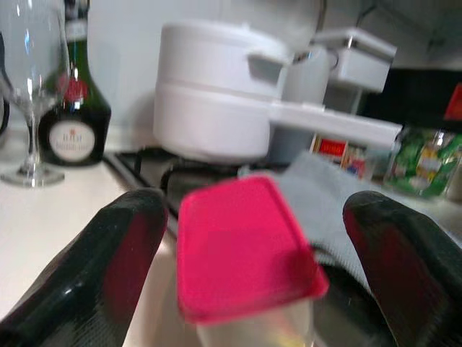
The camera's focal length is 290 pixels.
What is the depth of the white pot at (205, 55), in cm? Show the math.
Physical size ≈ 17.0 cm
Edge pixels: (161, 49), (285, 67)
Apparent size = √((285 - 161)² + (67 - 49)²) = 125 px
Depth = focal length · physical size / apparent size = 290 · 17.0 / 125 = 39.4 cm
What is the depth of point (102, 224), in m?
0.068
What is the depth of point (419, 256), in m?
0.064
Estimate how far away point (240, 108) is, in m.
0.382
